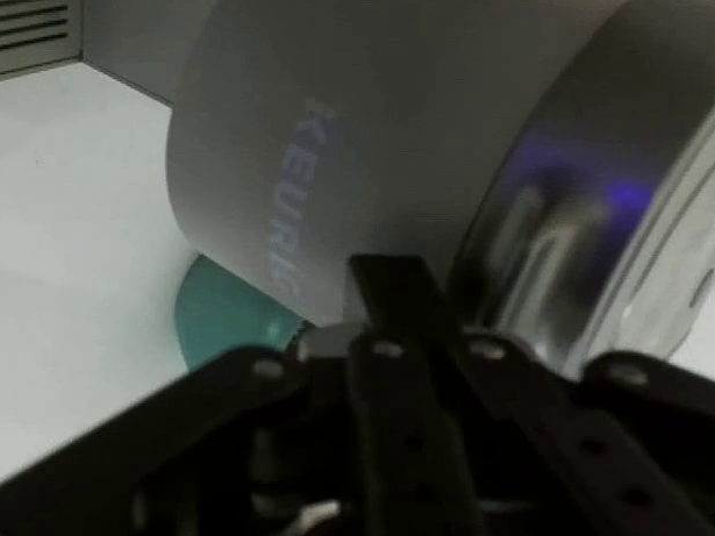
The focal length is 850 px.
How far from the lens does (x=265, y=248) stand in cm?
23.0

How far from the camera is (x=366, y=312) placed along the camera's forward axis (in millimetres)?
150

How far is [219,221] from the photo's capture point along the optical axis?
0.24 meters

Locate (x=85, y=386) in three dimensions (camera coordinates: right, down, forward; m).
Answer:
(-0.185, 0.081, 0.569)

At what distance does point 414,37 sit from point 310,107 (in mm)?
30

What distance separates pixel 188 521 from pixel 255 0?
0.15 metres

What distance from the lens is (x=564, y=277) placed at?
17.9 cm

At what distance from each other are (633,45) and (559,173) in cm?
3.2

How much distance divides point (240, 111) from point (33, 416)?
393mm

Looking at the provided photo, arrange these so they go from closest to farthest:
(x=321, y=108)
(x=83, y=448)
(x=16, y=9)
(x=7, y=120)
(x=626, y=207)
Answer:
(x=83, y=448) < (x=626, y=207) < (x=321, y=108) < (x=16, y=9) < (x=7, y=120)

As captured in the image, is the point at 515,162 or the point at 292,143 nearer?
the point at 515,162

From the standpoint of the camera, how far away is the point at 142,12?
34.8cm

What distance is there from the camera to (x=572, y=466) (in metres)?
0.10

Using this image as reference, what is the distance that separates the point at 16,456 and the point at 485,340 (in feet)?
1.61

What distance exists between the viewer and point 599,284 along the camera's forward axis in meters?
0.18

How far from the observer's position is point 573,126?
0.18 m

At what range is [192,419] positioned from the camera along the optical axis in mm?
108

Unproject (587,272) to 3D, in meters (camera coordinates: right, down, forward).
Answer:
(0.045, 0.001, 0.178)

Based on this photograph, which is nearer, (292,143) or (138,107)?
(292,143)

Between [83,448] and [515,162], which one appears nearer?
[83,448]

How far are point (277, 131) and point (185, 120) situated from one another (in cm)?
3.5

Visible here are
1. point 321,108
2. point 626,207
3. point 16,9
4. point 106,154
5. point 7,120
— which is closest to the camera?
point 626,207

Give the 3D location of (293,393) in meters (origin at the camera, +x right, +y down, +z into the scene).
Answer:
(-0.009, 0.017, 0.119)
